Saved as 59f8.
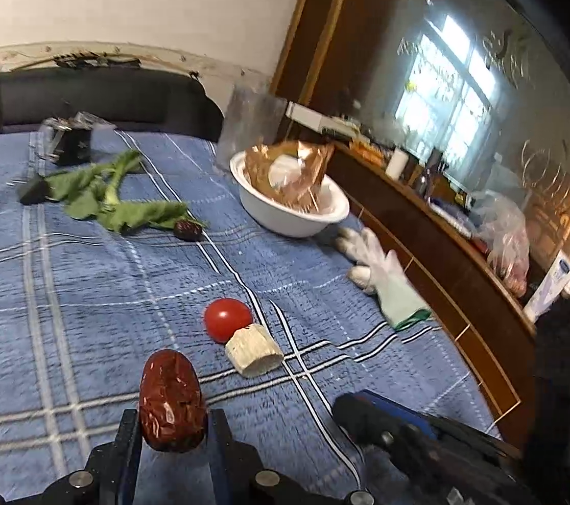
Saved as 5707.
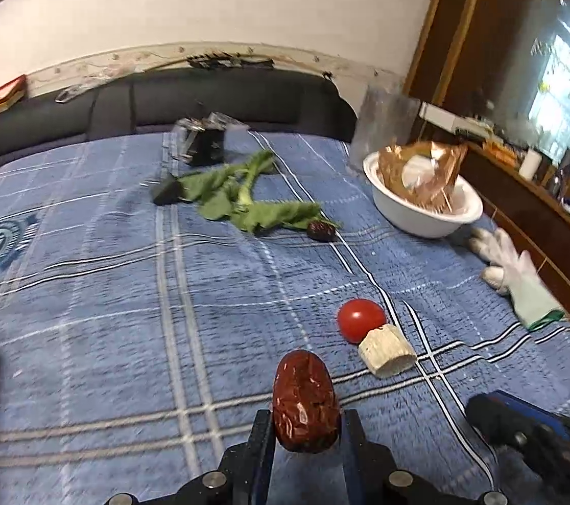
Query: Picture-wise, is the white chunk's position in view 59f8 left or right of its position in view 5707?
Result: Left.
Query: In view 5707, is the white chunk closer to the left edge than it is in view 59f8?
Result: No.
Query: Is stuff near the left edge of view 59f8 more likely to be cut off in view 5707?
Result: No.
